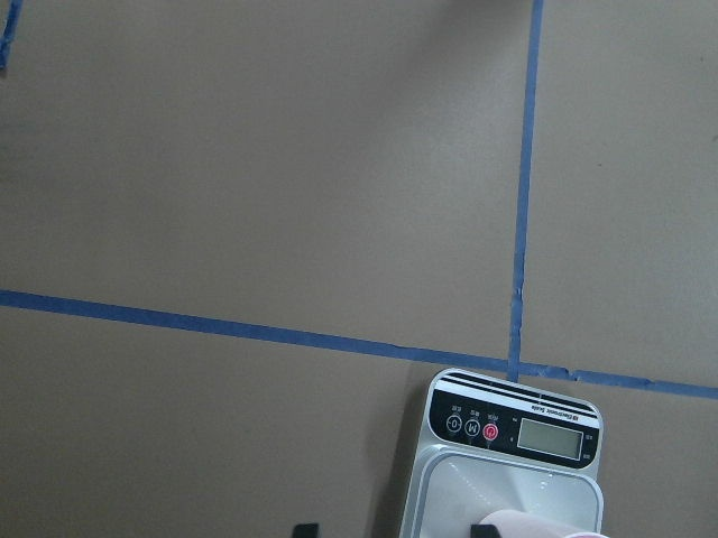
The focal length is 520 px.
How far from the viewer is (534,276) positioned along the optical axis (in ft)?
1.416

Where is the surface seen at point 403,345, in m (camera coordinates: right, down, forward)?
(0.033, 0.056, 0.395)

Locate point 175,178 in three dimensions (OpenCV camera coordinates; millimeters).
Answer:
(-130, -66, 369)

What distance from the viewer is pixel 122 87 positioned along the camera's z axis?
14.50 inches

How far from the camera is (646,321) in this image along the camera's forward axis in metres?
0.454

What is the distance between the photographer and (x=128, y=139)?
36.5 centimetres

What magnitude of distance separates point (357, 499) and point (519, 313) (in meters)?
0.191

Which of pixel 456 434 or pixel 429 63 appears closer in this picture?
pixel 456 434

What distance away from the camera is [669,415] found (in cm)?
44.7

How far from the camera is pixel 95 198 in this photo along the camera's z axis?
35.4 centimetres

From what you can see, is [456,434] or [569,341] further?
[569,341]

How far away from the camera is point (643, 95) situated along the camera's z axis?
1.599ft

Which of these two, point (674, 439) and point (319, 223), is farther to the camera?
point (674, 439)

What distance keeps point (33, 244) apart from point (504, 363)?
1.142 feet

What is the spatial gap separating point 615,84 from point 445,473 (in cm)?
37.9

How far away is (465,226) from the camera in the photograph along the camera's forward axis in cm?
42.2

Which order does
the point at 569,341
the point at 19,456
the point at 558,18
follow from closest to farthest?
the point at 19,456
the point at 569,341
the point at 558,18

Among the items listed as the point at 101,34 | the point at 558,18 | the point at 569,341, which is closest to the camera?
the point at 101,34

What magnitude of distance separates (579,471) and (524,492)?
0.191ft

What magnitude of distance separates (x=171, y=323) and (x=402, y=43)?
0.287 meters

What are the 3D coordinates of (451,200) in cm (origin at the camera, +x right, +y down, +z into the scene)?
(7.4, -5.8, 42.2)

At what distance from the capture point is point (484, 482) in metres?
0.360

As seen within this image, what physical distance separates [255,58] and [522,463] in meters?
0.357
